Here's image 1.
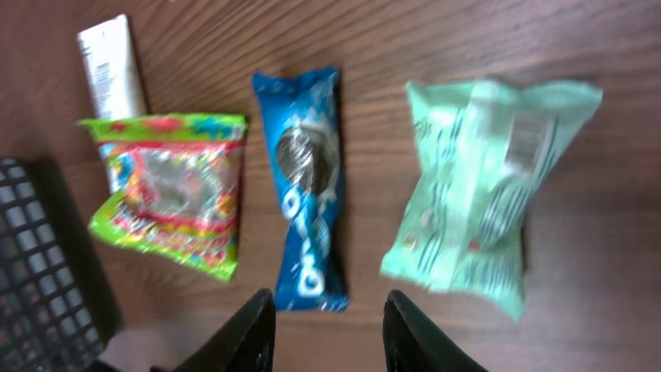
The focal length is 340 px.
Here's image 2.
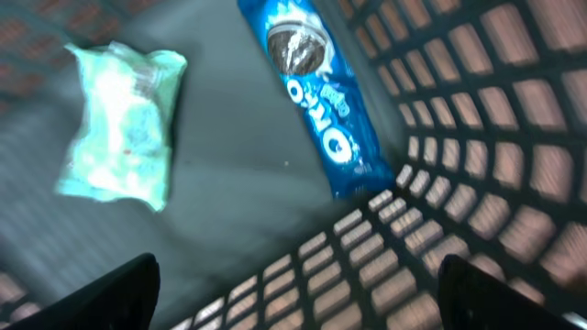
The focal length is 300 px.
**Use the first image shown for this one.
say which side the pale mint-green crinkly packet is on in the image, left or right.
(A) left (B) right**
(B)

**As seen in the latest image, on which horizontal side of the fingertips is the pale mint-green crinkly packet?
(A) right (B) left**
(B)

